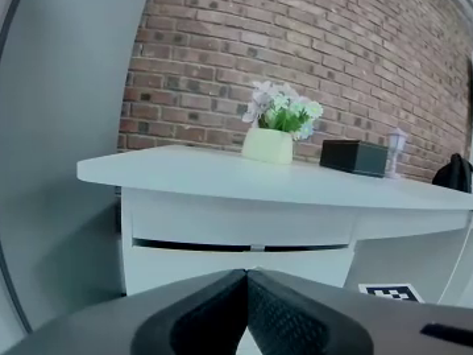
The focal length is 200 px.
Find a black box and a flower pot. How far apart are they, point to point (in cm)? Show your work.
Black box: at (362, 159), depth ≈ 53.2 cm
Flower pot: at (272, 147), depth ≈ 45.9 cm
Offset in the image plane ≈ 27.4 cm
Depth offset = 53.2 - 45.9 = 7.3 cm
Straight-line distance = sqrt(offset in the image plane^2 + depth offset^2) = sqrt(27.4^2 + 7.3^2) = 28.4 cm
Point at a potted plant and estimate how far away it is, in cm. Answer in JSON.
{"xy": [281, 116], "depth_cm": 43.5}
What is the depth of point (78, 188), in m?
0.40
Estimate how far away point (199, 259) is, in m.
0.22
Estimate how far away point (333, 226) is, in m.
0.27
